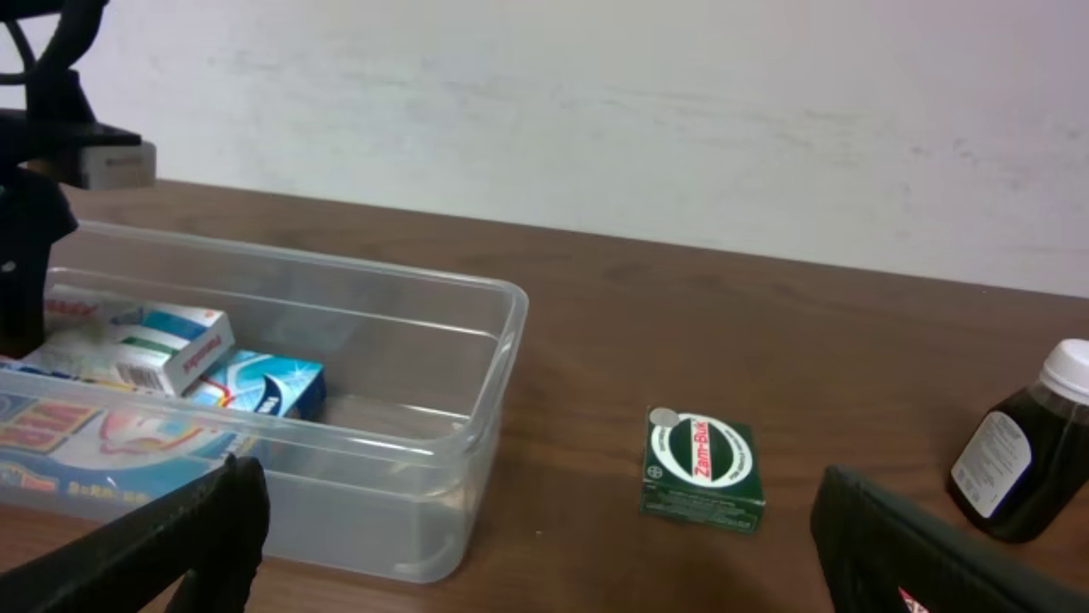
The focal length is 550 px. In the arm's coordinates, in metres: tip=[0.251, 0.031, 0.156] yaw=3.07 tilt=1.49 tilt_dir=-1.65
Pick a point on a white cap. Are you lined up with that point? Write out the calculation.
White cap: at (1064, 375)
Going straight down, the gripper lands: below the picture
Gap right in the picture ~ 0.258 m
Gap up in the picture ~ 0.152 m
Picture right, in the arm's axes = (cos(yaw), sin(yaw)) = (cos(3.07), sin(3.07)) = (-0.997, 0.072)
Picture up, in the arm's axes = (-sin(yaw), cos(yaw)) = (-0.072, -0.997)
Move = gap right * picture right + gap up * picture up = 0.258 * (-0.997, 0.072) + 0.152 * (-0.072, -0.997) = (-0.268, -0.133) m
Goal = tip + move = (0.251, 0.031) + (-0.268, -0.133) = (-0.017, -0.102) m
Distance to move = sqrt((-0.268)**2 + (-0.133)**2) = 0.299 m
Lined up (within 0.02 m)? 0.299 >= 0.02, so no
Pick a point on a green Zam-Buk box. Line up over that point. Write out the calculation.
Green Zam-Buk box: at (701, 475)
Going straight down, the gripper lands: below the picture
Gap right in the picture ~ 0.090 m
Gap up in the picture ~ 0.145 m
Picture right, in the arm's axes = (cos(yaw), sin(yaw)) = (cos(3.07), sin(3.07)) = (-0.997, 0.072)
Picture up, in the arm's axes = (-sin(yaw), cos(yaw)) = (-0.072, -0.997)
Move = gap right * picture right + gap up * picture up = 0.090 * (-0.997, 0.072) + 0.145 * (-0.072, -0.997) = (-0.100, -0.138) m
Goal = tip + move = (0.251, 0.031) + (-0.100, -0.138) = (0.151, -0.107) m
Distance to move = sqrt((-0.100)**2 + (-0.138)**2) = 0.170 m
Already lined up (within 0.02 m)? 0.170 >= 0.02, so no
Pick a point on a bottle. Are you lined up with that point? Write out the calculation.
Bottle: at (1018, 474)
Going straight down, the gripper lands: below the picture
Gap right in the picture ~ 0.252 m
Gap up in the picture ~ 0.140 m
Picture right, in the arm's axes = (cos(yaw), sin(yaw)) = (cos(3.07), sin(3.07)) = (-0.997, 0.072)
Picture up, in the arm's axes = (-sin(yaw), cos(yaw)) = (-0.072, -0.997)
Move = gap right * picture right + gap up * picture up = 0.252 * (-0.997, 0.072) + 0.140 * (-0.072, -0.997) = (-0.261, -0.121) m
Goal = tip + move = (0.251, 0.031) + (-0.261, -0.121) = (-0.010, -0.090) m
Distance to move = sqrt((-0.261)**2 + (-0.121)**2) = 0.288 m
Lined up (within 0.02 m)? 0.288 >= 0.02, so no
